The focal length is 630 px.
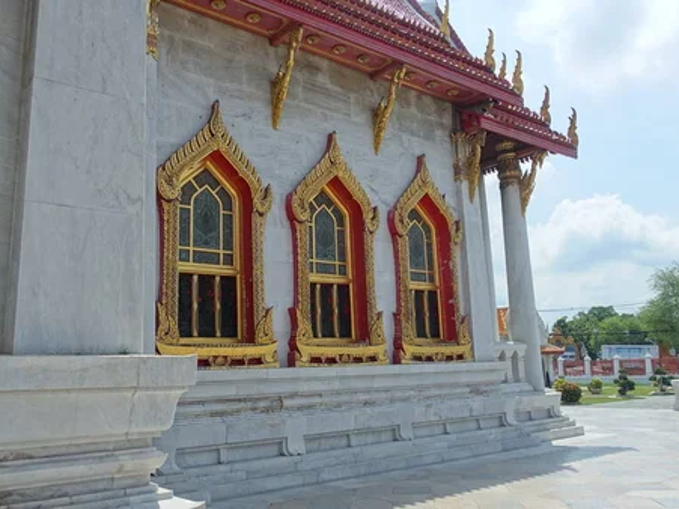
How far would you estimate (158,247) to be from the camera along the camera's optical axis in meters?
6.54

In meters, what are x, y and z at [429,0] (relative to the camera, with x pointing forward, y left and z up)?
(12.76, -1.82, 5.12)

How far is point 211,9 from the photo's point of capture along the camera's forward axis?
7.25 m

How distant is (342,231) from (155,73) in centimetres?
323

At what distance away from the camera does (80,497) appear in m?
2.47

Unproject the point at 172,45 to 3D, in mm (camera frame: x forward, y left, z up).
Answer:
(7083, 1896, 2365)

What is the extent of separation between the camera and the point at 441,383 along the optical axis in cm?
891

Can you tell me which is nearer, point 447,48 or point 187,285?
point 187,285

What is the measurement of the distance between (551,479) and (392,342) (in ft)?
8.47

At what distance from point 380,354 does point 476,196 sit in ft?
11.2

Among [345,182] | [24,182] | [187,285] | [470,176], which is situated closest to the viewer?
[24,182]

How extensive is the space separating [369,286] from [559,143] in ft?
17.1

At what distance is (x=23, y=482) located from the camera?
7.70 ft

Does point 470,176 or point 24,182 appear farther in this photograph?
point 470,176

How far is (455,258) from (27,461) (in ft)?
26.1

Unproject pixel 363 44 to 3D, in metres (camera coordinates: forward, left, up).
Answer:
(7.97, -0.30, 2.66)

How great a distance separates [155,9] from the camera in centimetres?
664

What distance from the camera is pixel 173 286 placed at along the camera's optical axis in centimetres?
658

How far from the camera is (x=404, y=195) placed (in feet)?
30.0

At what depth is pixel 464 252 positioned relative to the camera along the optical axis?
32.4 ft

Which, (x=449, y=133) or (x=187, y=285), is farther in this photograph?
(x=449, y=133)

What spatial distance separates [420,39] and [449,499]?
591cm

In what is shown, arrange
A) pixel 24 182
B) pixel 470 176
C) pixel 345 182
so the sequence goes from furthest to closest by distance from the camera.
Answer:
pixel 470 176
pixel 345 182
pixel 24 182
